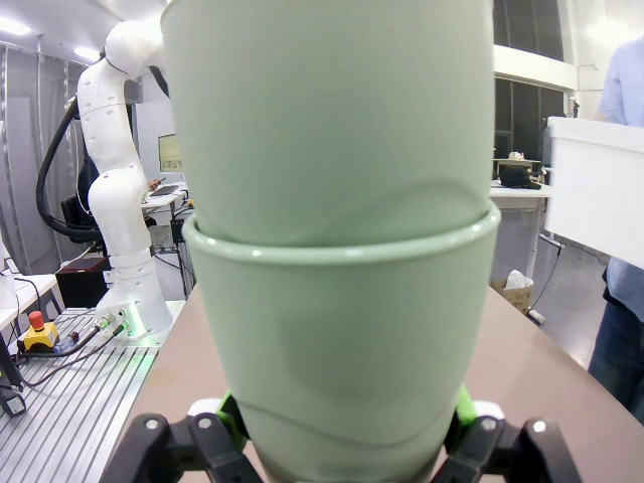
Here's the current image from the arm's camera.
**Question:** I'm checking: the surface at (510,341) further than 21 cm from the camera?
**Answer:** Yes.

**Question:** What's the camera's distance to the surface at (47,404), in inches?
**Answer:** 20.8 in.

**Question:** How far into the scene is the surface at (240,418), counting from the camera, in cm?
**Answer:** 10.2 cm.

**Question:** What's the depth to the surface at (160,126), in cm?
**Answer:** 490.0 cm.

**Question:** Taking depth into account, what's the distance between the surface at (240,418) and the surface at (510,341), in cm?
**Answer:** 49.7 cm.

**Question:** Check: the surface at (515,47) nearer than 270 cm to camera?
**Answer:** No.

